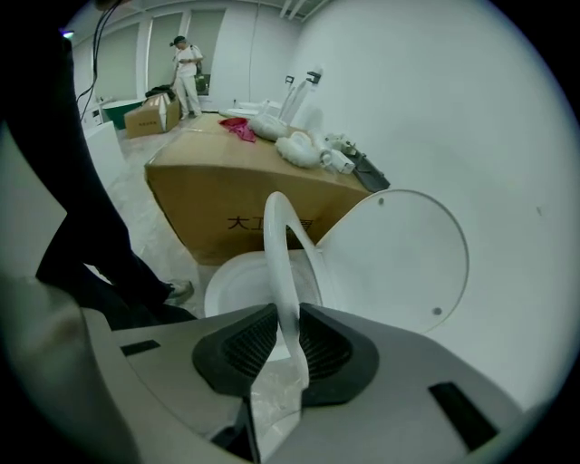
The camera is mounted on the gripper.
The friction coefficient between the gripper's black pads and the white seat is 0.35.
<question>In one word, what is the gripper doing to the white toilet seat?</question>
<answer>Gripping</answer>
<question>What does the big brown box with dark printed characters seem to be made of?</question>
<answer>Brown cardboard</answer>
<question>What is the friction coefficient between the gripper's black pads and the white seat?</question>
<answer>It is 0.35</answer>
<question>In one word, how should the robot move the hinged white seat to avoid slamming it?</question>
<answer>Slowly</answer>
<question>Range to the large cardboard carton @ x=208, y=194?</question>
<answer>15.5 inches</answer>
